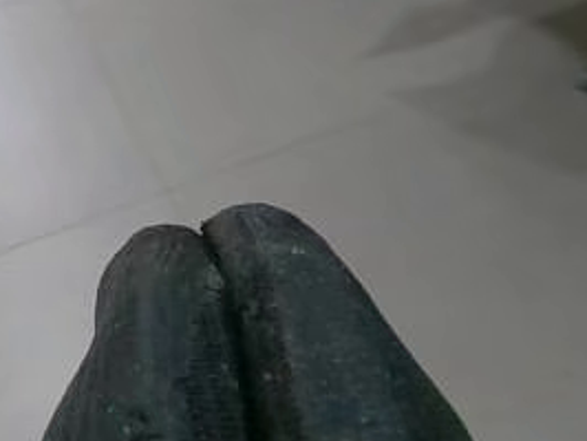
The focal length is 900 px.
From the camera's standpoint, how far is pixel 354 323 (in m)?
0.075

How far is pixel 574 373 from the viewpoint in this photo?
0.923 metres

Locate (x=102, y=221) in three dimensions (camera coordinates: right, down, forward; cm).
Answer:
(-23.1, 0.2, 108.5)

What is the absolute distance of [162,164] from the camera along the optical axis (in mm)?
1126

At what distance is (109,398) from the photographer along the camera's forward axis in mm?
67

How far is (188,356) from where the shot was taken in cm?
6.9

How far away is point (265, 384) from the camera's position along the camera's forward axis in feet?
0.228

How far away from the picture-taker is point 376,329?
0.076m

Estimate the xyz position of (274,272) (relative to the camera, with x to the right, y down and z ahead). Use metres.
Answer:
(-0.002, 0.004, 0.079)

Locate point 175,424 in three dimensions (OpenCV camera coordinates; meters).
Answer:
(-0.008, 0.014, 0.064)

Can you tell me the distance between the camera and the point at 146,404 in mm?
65

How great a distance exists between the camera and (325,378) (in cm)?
6.9
